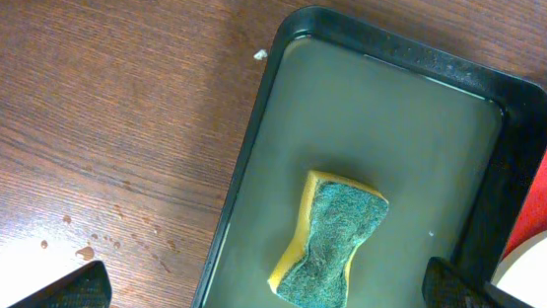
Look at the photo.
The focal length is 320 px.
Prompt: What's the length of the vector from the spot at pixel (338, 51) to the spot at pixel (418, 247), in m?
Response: Approximately 0.161 meters

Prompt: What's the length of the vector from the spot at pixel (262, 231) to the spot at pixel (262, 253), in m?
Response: Approximately 0.017 meters

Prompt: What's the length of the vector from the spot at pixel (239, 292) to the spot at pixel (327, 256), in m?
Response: Approximately 0.077 meters

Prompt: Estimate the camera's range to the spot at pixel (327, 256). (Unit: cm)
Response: Approximately 21.7 centimeters

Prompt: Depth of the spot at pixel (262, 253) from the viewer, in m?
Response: Approximately 0.241 meters

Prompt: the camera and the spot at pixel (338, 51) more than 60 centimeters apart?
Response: No

